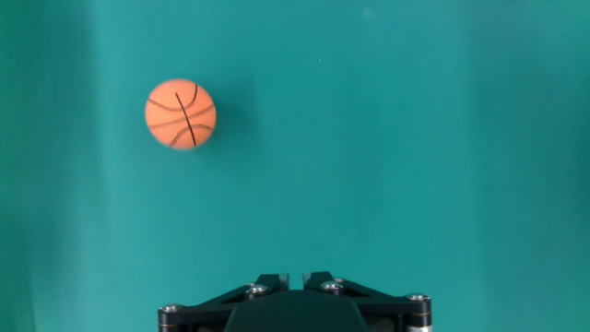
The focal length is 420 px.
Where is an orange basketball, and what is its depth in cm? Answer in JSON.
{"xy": [179, 106], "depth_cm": 35.6}
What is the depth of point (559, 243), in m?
0.397
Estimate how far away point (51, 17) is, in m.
0.419
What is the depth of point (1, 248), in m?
0.422
